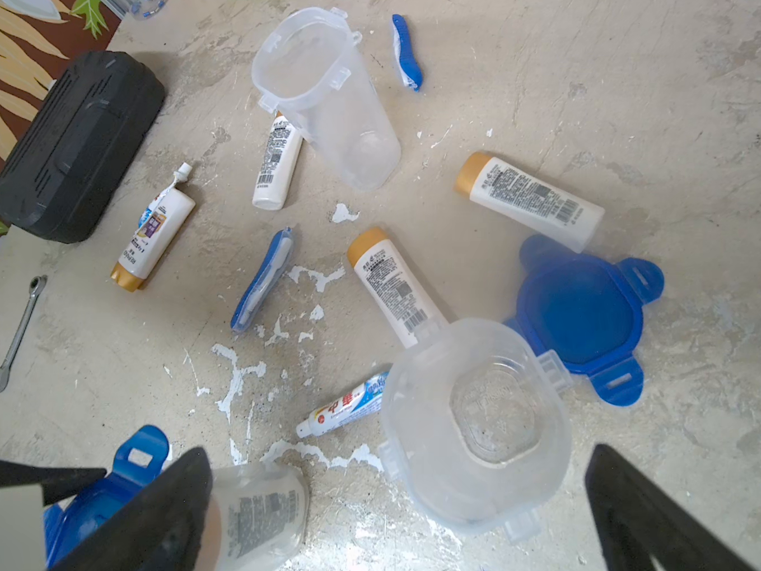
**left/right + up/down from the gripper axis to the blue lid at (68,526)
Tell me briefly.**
Go 7in to the left and 5in down.

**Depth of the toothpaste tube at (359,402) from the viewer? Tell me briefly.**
Looks like 12in.

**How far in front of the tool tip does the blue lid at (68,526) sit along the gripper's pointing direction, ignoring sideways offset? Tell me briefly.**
I'd say 2in.

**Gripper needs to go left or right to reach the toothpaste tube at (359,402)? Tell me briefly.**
For the toothpaste tube at (359,402), it's left.

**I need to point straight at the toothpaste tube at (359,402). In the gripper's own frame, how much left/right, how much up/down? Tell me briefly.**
Go 1in to the left and 6in down.

